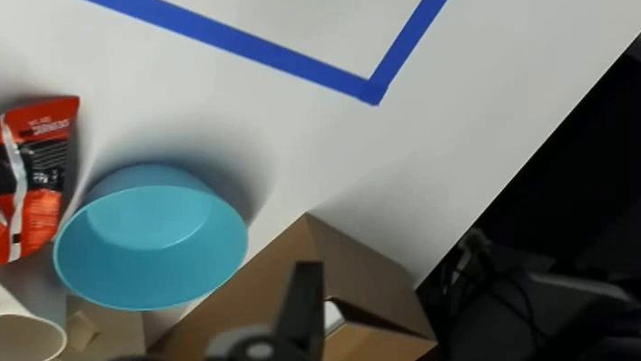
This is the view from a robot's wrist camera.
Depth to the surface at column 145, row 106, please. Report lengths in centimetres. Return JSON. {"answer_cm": 62.7}
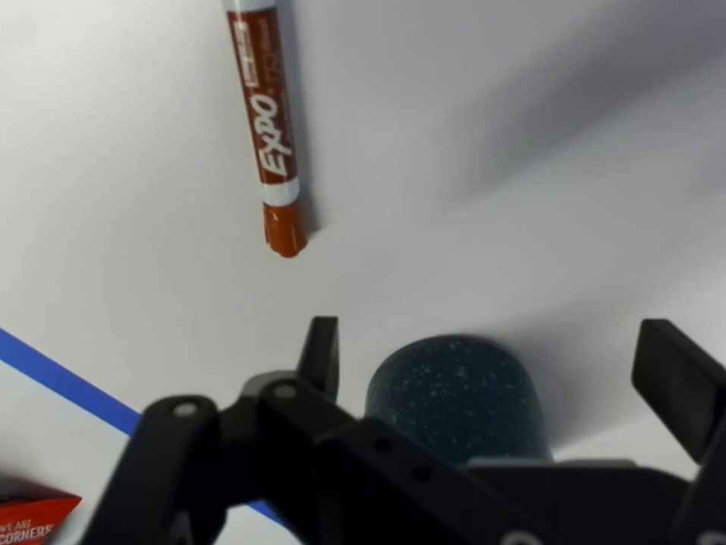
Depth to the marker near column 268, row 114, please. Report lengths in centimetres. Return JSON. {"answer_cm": 22.0}
